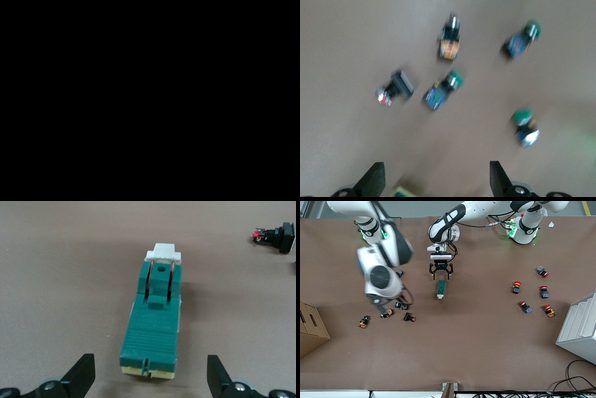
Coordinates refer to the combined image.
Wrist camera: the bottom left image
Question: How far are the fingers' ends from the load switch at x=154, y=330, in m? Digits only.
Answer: 0.030

